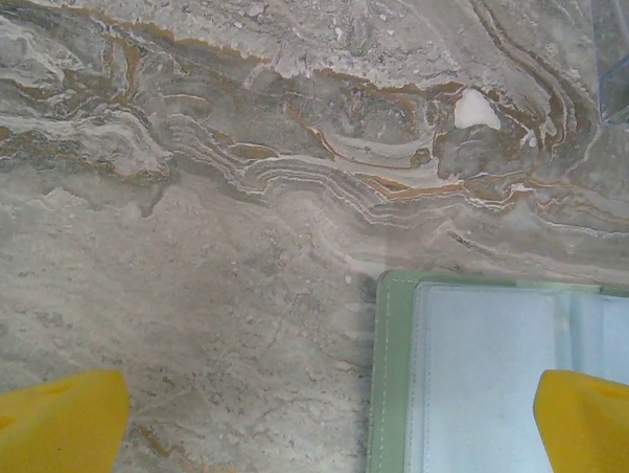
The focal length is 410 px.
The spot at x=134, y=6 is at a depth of 0.147 m.
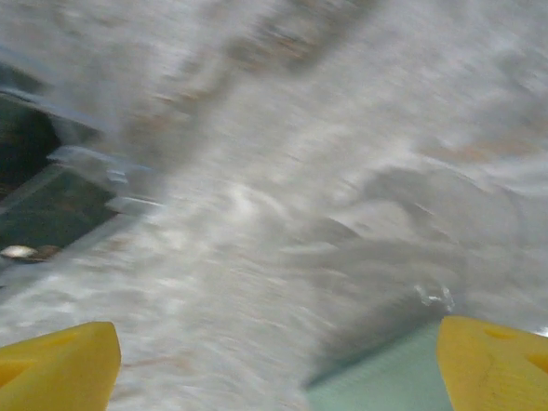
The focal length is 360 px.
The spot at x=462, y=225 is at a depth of 0.160 m.
